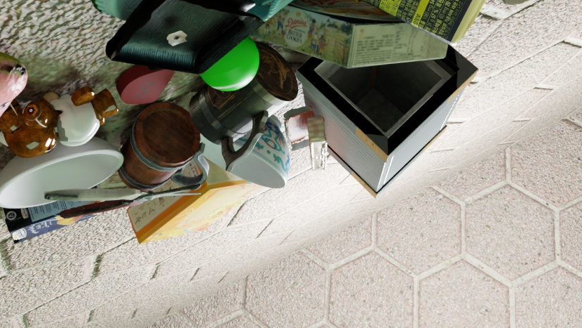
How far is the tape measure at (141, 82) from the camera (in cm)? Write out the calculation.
Opposite edges: (115, 80), (170, 80)
Physical size across the line of sight ≈ 5.7 cm
Size in pixels = 170 - 115 = 55 px
Focal length ≈ 640 px
Distance from the camera = focal length * physical size / size in pixels = 640 * 5.7 / 55 = 66.3 cm
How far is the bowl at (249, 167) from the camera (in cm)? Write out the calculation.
Opposite edges: (203, 153), (290, 153)
Physical size across the line of sight ≈ 11.8 cm
Size in pixels = 290 - 203 = 87 px
Distance from the camera = focal length * physical size / size in pixels = 640 * 11.8 / 87 = 86.8 cm
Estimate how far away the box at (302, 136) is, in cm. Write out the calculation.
Opposite edges: (305, 106), (313, 169)
Physical size across the line of sight ≈ 8.4 cm
Size in pixels = sqrt((313 - 305)^2 + (169 - 106)^2) = 64 px
Distance from the camera = focal length * physical size / size in pixels = 640 * 8.4 / 64 = 84.0 cm
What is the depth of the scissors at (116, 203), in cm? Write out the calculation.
Opposite edges: (59, 212), (199, 191)
Physical size across the line of sight ≈ 17.4 cm
Size in pixels = sqrt((199 - 59)^2 + (212 - 191)^2) = 142 px
Distance from the camera = focal length * physical size / size in pixels = 640 * 17.4 / 142 = 78.4 cm
